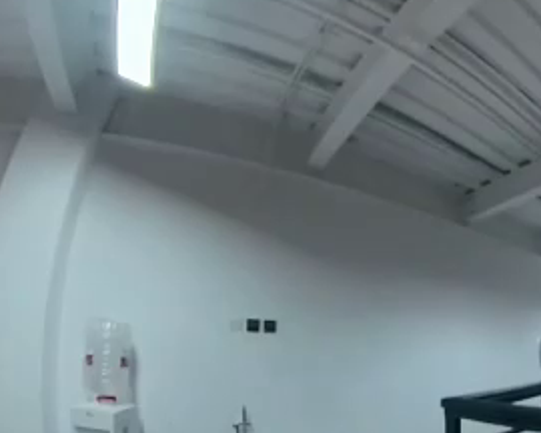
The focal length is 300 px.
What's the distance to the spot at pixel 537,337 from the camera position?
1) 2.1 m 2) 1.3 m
1
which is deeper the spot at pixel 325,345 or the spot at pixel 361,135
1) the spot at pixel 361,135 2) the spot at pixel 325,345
1
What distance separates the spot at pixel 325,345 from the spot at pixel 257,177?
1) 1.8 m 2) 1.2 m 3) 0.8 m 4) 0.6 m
2
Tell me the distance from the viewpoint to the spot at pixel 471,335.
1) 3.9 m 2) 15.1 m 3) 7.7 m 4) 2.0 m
4
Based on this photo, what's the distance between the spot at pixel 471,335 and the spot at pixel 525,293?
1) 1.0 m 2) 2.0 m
1
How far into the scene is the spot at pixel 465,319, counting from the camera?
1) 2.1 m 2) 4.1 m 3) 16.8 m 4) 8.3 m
1
